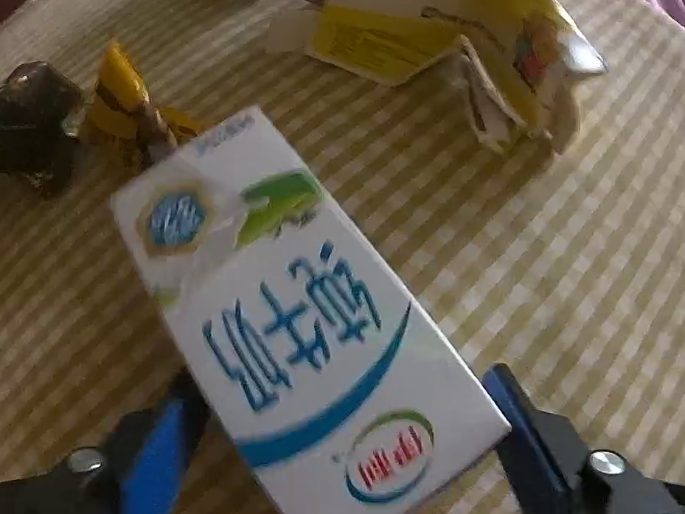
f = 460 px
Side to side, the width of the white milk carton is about 45 mm.
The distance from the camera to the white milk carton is 89 mm.
